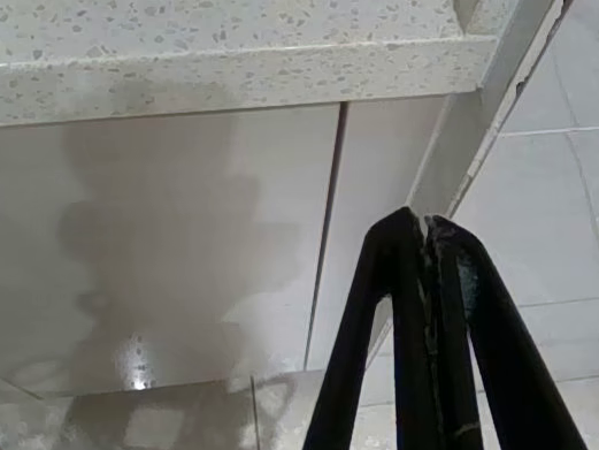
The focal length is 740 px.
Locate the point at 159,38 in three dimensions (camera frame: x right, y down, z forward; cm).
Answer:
(-5.0, -6.7, 27.7)

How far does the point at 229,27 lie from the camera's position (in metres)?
0.280

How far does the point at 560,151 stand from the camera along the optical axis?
349 millimetres

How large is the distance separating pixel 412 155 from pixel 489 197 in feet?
0.158

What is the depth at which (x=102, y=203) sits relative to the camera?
1.388ft

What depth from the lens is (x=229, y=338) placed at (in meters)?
0.778

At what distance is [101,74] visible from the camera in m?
0.281

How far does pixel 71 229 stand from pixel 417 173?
0.689 ft

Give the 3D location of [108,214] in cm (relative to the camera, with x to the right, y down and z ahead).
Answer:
(-11.0, -0.6, 44.3)

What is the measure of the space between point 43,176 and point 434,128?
0.198 m

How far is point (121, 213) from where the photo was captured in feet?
1.444

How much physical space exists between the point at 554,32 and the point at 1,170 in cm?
26.7

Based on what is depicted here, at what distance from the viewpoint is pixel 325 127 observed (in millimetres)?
364

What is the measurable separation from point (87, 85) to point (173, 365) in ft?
2.061

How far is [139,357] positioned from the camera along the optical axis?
0.811 metres

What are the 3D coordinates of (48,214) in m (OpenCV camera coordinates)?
(-0.141, -0.005, 0.434)

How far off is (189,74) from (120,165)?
0.353 feet

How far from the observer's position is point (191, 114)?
0.336 m
